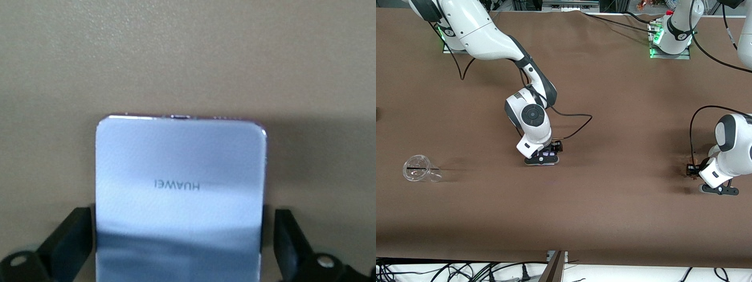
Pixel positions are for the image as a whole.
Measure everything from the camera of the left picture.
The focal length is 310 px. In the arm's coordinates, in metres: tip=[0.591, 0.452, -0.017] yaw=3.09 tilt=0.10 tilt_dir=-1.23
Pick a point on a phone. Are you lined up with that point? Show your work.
Phone: pixel (181, 191)
Going straight down, the gripper lands at: (186, 216)
Gap right in the image ≈ 0.001 m
Gap up in the image ≈ 0.022 m
Image right, in the arm's axes = (cos(yaw), sin(yaw)) = (cos(3.09), sin(3.09)) = (-0.999, 0.052)
Image up, in the arm's axes = (-sin(yaw), cos(yaw)) = (-0.052, -0.999)
Move = gap right × image right + gap up × image up = 0.001 × (-0.999, 0.052) + 0.022 × (-0.052, -0.999) = (-0.002, -0.022) m
Goal = tip + move = (0.591, 0.452) + (-0.002, -0.022) = (0.589, 0.430) m
Length of the move = √((-0.002)² + (-0.022)²) = 0.022 m
Lined up (within 0.02 m)? 0.022 ≥ 0.02, so no
